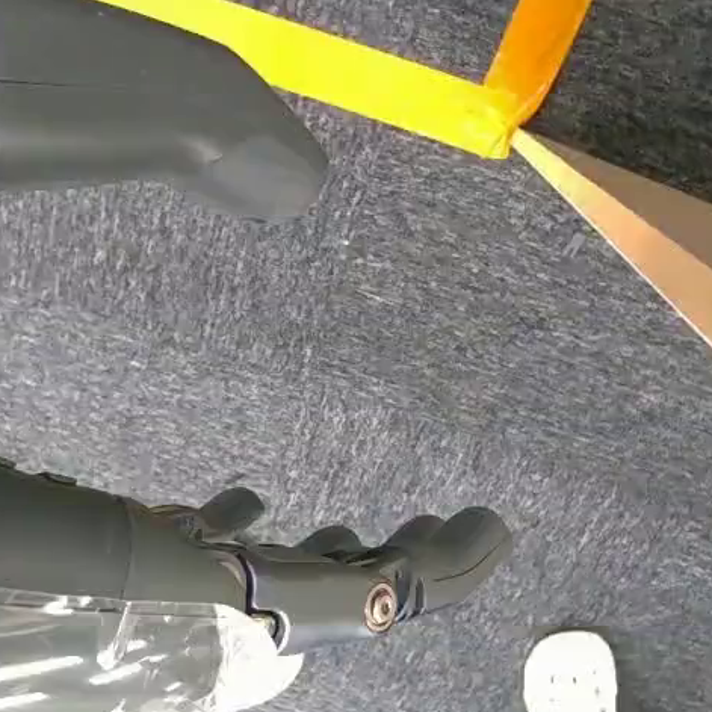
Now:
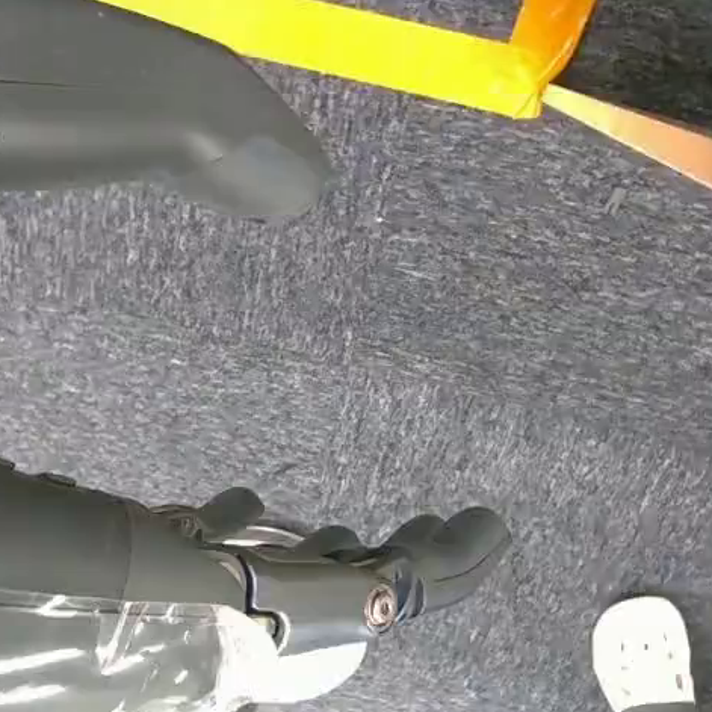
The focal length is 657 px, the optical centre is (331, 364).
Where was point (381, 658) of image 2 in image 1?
[318, 673]
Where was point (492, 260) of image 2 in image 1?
[452, 292]
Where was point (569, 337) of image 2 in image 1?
[521, 373]
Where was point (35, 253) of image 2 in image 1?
[2, 243]
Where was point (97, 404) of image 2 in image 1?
[53, 398]
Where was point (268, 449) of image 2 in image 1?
[220, 458]
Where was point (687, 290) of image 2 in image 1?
[636, 338]
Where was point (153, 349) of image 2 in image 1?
[113, 349]
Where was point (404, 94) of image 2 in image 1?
[379, 123]
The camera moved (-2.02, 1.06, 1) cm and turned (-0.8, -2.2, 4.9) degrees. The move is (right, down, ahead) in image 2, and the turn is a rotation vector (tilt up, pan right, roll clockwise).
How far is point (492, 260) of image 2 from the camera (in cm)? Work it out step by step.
Match in image 1: (452, 292)
Lens distortion: small
With the camera's turn undone = (452, 292) rotated by (0.8, 2.2, -4.9) degrees = (471, 271)
Disparity in x = 471 - 492 = -21 px
Pixels from centre = 471 - 331 = 140 px
Depth = (focal length * move right - pixels from centre * move ahead) / disparity = (657 * (-2.02) - 140 * 1) / (-21) = (-1327.14 - 140) / (-21) = -1467.14 / (-21) = 69.9 cm
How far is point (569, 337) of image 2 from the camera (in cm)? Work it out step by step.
Match in image 1: (521, 373)
Lens distortion: small
With the camera's turn undone = (521, 373) rotated by (0.8, 2.2, -4.9) degrees = (548, 346)
Disparity in x = 548 - 569 = -21 px
Pixels from centre = 548 - 331 = 217 px
Depth = (focal length * move right - pixels from centre * move ahead) / disparity = (657 * (-2.02) - 217 * 1) / (-21) = (-1327.14 - 217) / (-21) = -1544.14 / (-21) = 73.5 cm
